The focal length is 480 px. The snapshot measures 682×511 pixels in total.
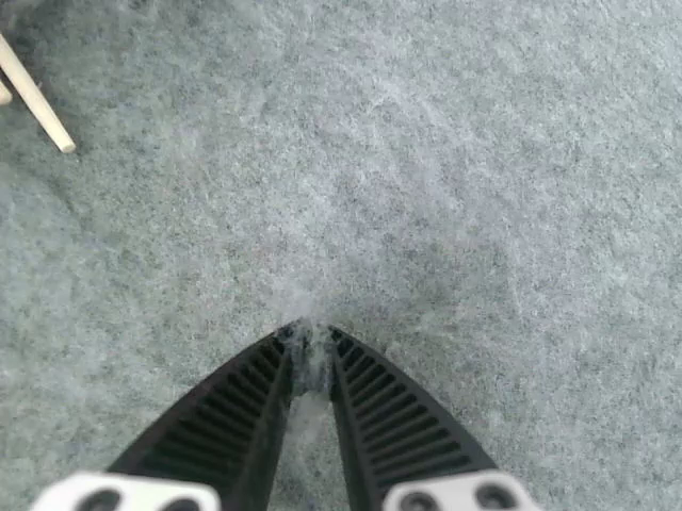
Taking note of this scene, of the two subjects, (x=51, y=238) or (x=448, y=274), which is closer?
(x=51, y=238)

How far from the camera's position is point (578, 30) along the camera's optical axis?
26.1cm

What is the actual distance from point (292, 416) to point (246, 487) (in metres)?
0.07

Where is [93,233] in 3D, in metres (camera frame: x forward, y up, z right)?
(0.148, 0.007, -0.079)

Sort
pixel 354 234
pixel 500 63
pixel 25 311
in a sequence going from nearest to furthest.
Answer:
pixel 25 311 → pixel 354 234 → pixel 500 63

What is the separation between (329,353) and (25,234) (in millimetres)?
97

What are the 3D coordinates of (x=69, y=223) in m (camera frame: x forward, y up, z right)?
(0.147, 0.010, -0.085)

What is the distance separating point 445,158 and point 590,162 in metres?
0.08

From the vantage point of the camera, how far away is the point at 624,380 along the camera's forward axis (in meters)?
0.20

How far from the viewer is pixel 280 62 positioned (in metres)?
0.19

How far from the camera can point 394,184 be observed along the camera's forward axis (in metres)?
0.19

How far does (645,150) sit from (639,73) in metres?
0.05

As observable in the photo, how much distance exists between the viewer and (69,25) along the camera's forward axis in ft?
0.54

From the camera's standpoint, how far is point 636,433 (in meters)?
0.20

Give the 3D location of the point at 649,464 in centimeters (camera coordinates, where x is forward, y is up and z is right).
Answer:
(19.7, -8.6, 12.3)

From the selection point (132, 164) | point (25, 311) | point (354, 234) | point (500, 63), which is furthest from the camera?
point (500, 63)

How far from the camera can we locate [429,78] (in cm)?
21.4

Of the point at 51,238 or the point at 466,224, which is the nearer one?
the point at 51,238

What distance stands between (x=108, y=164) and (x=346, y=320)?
0.309 feet

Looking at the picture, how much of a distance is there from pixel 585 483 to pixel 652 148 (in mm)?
176

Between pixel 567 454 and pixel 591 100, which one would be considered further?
pixel 591 100

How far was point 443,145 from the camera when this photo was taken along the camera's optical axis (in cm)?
20.6

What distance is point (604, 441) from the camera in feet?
0.63
